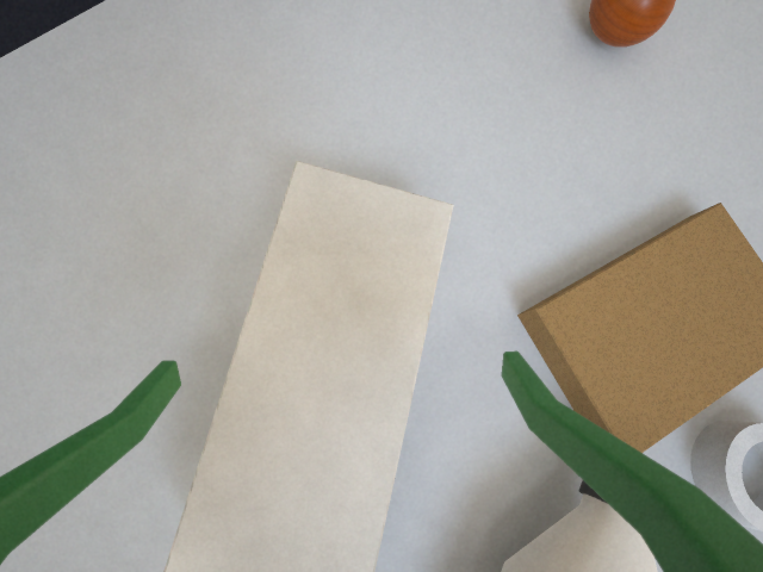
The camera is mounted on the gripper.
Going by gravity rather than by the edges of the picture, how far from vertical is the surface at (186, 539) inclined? 90 deg.
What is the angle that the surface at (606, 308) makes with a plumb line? 90 deg.
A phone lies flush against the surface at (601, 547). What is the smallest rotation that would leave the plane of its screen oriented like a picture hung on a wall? 43 deg.
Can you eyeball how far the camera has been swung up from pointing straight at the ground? 15 deg.
